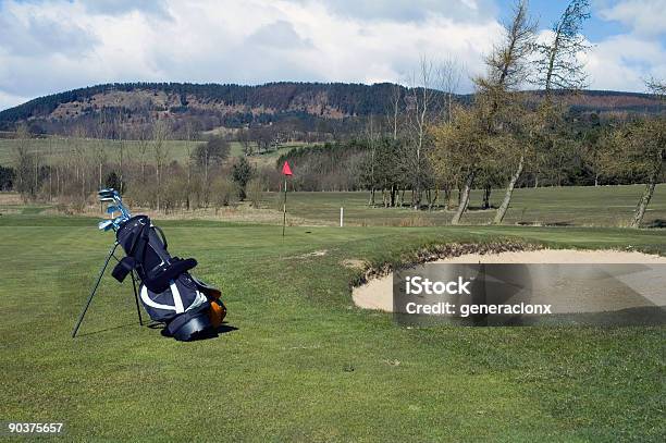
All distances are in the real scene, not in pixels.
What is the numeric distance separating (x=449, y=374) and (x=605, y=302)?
392 inches

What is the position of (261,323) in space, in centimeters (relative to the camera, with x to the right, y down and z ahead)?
(-117, 168, 1070)

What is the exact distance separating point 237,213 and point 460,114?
89.6ft

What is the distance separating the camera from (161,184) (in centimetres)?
6788

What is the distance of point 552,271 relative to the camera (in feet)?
65.6

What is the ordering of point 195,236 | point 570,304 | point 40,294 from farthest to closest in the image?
1. point 195,236
2. point 570,304
3. point 40,294

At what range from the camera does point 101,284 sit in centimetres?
1459

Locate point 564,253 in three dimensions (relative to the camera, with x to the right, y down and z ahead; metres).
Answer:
(8.17, 1.11, 22.94)

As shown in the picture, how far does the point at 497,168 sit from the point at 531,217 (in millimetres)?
16405

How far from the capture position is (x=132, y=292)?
13609 mm

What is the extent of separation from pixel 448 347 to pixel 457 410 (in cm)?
275

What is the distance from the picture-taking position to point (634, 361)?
7.97 m

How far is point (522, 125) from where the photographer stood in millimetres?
42594

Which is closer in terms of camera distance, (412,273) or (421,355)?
(421,355)

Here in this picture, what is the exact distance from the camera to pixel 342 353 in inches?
340

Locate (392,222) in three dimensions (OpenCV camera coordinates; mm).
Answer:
(3975, 73, 43531)

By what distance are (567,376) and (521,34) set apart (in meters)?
40.0

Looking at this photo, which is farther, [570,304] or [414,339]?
[570,304]

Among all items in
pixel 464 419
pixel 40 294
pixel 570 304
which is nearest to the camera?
pixel 464 419

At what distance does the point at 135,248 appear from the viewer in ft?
29.8

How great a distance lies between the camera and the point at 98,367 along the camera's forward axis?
25.7ft

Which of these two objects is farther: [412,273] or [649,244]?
[649,244]

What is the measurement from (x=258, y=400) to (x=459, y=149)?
1559 inches
